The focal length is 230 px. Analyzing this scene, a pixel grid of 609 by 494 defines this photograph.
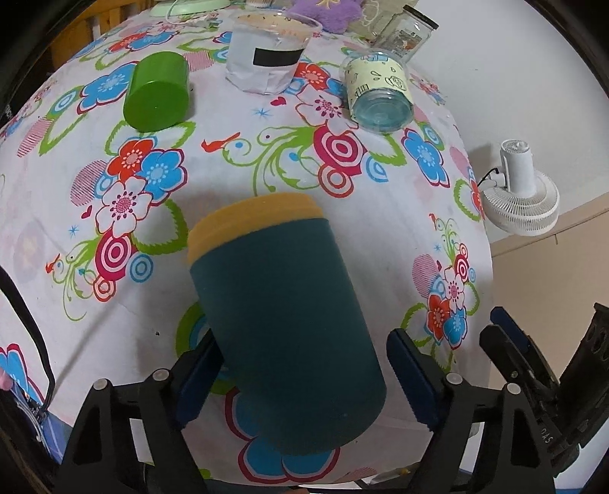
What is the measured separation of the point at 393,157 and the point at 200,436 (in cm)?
27.5

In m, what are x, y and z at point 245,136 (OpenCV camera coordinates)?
(-0.046, -0.096, 0.153)

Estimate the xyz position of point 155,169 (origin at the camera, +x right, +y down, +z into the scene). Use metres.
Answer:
(-0.102, -0.065, 0.124)

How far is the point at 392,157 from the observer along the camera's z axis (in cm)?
20.4

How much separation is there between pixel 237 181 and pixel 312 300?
0.103m

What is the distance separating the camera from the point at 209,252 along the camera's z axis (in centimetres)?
7.9

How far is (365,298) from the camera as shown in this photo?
15.4cm

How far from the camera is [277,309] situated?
2.96 inches

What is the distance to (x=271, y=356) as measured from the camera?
0.242 feet

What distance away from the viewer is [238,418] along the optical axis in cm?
10.7

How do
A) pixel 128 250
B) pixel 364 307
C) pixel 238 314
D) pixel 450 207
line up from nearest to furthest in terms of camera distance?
pixel 238 314 → pixel 128 250 → pixel 364 307 → pixel 450 207

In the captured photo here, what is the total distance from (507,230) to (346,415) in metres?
0.718

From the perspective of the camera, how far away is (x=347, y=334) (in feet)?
0.274

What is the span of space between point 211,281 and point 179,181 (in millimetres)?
90

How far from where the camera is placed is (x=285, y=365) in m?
0.073

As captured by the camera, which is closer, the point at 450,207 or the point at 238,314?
the point at 238,314
